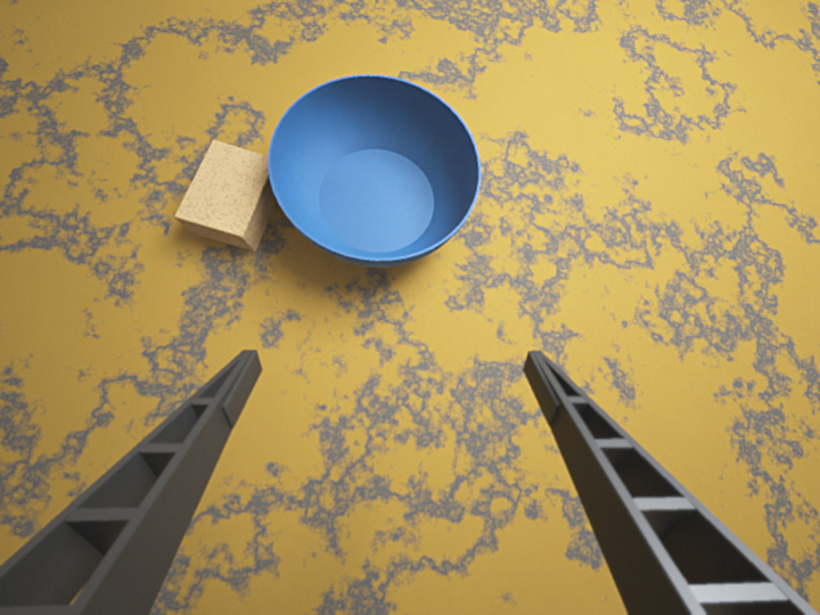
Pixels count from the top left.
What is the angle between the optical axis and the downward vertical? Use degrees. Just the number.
14
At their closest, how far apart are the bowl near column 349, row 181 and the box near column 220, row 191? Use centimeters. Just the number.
1.0
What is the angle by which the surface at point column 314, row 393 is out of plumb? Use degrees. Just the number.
90
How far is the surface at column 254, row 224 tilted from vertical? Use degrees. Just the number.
1
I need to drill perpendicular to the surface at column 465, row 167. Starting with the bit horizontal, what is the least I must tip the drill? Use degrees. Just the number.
17
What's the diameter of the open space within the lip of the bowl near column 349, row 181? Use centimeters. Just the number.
15.5
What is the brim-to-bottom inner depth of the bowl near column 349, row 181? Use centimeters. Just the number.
5.2
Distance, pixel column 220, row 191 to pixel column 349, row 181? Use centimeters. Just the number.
10.4
